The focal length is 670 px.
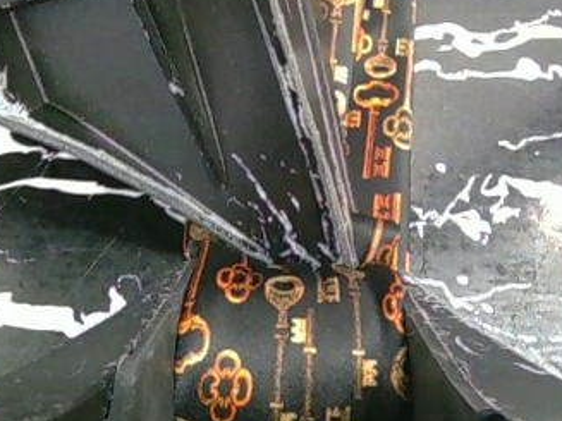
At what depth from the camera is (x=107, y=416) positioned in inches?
3.01

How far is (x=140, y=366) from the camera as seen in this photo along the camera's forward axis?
0.09 metres

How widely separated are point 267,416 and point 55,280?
2.89 inches

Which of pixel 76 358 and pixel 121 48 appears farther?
pixel 121 48

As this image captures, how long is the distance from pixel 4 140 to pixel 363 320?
0.376 ft

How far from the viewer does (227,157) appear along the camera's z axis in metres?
0.14

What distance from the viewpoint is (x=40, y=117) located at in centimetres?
13.7

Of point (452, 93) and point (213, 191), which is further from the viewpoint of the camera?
point (452, 93)

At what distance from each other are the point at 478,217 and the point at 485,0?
0.07m

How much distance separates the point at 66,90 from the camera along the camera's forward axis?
140 mm

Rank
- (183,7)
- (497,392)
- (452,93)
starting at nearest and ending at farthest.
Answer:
(497,392) → (183,7) → (452,93)

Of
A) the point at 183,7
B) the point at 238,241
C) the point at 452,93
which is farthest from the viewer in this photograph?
the point at 452,93

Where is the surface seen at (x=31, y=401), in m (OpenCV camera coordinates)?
(-0.028, 0.021, 0.076)

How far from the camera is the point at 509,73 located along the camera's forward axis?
0.19 meters

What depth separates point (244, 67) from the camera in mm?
130

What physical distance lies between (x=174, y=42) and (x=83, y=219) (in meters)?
0.07

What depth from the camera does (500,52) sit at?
0.19 meters

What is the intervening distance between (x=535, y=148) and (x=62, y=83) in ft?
0.40

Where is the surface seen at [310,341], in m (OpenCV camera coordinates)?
(0.005, 0.024, 0.124)

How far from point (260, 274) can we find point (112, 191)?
0.06 m

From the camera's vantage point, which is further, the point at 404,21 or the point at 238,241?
the point at 404,21

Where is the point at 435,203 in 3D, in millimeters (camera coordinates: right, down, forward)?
(41, -2, 174)

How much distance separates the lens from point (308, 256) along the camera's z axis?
14.4cm
